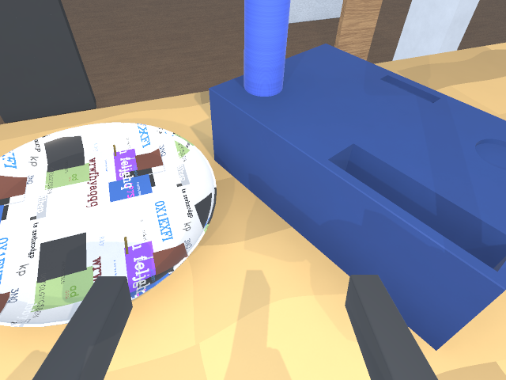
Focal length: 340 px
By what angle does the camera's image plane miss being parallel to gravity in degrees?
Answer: 46
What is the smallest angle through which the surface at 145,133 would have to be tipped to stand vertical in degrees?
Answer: 47
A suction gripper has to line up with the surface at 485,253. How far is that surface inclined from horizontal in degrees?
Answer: 90
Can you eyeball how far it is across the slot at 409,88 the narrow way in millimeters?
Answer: 10
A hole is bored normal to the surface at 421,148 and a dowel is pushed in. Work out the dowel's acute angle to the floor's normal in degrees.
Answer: 0
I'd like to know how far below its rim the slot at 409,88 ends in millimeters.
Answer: 5
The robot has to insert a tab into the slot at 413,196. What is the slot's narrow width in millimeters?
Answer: 22
